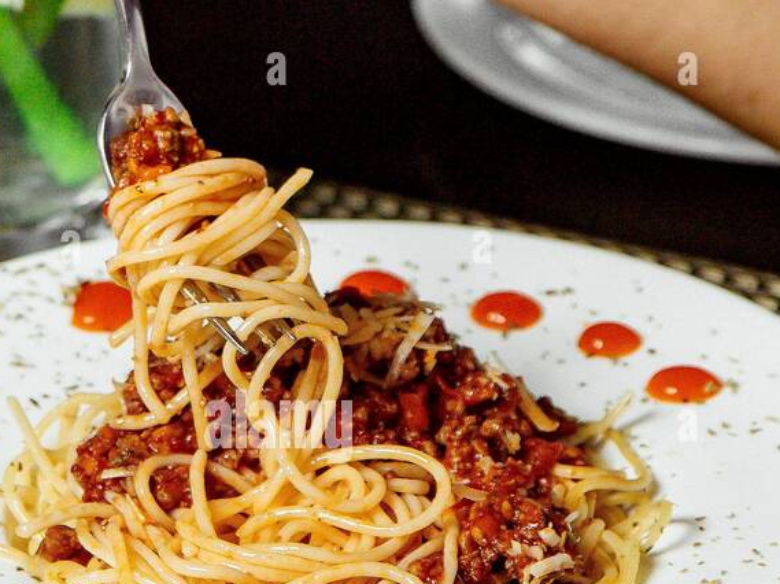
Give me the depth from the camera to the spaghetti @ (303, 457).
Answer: Approximately 30.5 in
